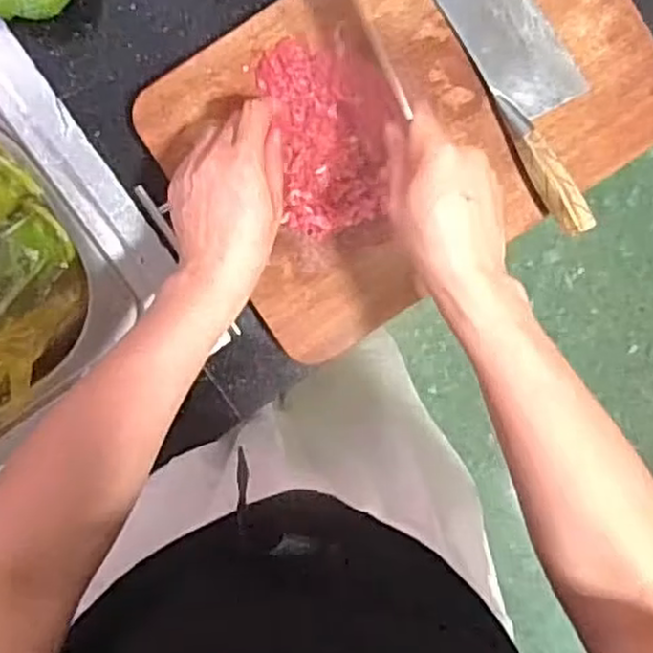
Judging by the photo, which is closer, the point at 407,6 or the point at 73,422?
the point at 73,422

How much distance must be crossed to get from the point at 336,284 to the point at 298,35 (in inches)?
7.99

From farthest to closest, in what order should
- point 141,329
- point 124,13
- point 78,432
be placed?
point 124,13 → point 141,329 → point 78,432

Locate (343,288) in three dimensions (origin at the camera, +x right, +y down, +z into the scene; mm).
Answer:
(13, -34, 604)

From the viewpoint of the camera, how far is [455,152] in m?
0.447

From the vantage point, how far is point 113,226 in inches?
23.40

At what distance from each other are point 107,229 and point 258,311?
0.146 metres

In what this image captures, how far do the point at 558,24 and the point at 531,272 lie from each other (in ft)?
2.792

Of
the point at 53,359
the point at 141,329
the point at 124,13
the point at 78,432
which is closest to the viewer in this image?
the point at 78,432

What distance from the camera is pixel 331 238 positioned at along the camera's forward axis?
0.590 meters

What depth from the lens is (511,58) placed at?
0.574 meters

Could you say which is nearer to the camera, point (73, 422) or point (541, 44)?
point (73, 422)

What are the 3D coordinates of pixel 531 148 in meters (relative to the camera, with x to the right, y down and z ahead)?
(0.163, -0.144, 0.575)

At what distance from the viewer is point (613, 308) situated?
4.727ft

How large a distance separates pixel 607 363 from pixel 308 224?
1.064 meters

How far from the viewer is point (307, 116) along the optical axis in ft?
1.816

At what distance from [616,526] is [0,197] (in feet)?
1.662

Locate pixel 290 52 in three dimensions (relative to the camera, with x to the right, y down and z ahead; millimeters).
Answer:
(-29, -218, 550)

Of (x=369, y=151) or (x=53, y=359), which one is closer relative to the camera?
(x=369, y=151)

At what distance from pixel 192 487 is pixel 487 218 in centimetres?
30.3

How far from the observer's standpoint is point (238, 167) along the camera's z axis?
46.8 centimetres

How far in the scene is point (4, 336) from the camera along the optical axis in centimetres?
60.1

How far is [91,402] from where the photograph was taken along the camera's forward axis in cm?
41.3
